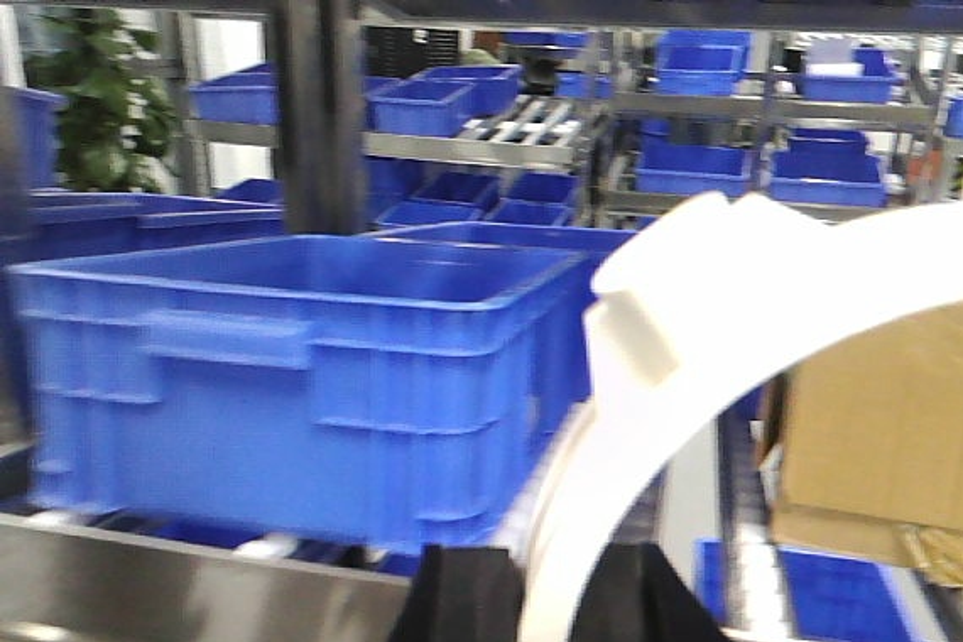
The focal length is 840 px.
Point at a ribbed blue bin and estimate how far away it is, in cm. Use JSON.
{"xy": [313, 387], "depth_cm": 51.4}
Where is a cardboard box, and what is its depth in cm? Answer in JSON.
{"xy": [936, 421], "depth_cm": 55.0}
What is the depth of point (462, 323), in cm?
49.6
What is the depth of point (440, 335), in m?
0.497
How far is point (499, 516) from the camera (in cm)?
60.9
